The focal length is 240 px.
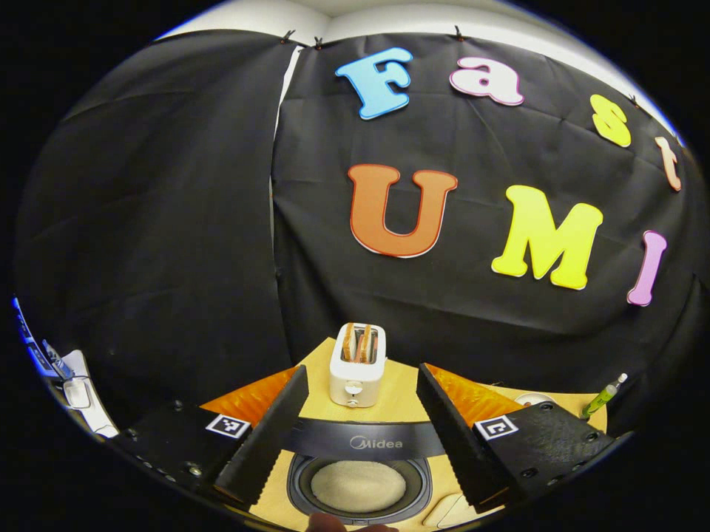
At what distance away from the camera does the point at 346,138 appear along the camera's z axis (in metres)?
0.636

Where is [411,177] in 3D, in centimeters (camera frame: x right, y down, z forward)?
(15.6, -28.5, 61.2)

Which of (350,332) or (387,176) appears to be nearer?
(350,332)

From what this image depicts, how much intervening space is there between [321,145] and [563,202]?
768 mm

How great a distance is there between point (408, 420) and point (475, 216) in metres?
0.635

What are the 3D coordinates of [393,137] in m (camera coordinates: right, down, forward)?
(0.103, -0.425, 0.588)

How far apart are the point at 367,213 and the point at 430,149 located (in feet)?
0.946

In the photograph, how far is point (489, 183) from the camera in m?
0.536

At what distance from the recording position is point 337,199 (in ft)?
2.315

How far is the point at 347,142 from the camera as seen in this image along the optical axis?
64.0 centimetres

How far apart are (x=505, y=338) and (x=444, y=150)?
68.4cm

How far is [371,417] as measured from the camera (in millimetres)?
461

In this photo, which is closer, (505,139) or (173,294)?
(505,139)

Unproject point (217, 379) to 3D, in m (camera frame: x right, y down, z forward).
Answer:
(-0.588, 0.529, 0.758)

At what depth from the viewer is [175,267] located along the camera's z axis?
1.908ft

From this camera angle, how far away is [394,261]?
70.4 cm

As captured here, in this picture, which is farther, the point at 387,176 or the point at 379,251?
the point at 379,251

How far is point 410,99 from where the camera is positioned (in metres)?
0.519

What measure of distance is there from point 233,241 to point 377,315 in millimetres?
552

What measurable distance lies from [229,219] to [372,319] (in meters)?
0.600

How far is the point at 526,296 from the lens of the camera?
571 millimetres
